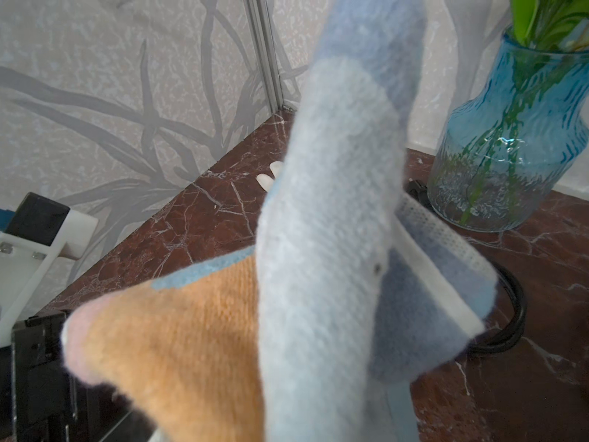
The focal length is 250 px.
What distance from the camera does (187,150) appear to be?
523 mm

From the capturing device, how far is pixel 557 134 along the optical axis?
25.8 cm

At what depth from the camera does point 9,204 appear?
13.42 inches

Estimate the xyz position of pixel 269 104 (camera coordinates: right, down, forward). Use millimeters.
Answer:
(-66, -278, 633)

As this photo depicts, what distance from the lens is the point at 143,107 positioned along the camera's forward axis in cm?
42.8

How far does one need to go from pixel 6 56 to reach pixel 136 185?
8.98 inches

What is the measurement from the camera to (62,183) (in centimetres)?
37.9

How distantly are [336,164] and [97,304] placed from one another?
2.89 inches

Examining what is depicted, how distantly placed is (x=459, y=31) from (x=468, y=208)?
0.747 feet

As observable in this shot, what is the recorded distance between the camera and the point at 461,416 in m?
0.24

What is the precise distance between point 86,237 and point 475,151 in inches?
15.47

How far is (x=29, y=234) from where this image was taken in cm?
15.5

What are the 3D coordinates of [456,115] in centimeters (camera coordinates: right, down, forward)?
(19.8, -12.2, 32.2)

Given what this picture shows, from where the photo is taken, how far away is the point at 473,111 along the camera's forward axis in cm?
30.1

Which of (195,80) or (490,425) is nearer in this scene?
(490,425)

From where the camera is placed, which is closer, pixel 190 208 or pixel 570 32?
pixel 570 32
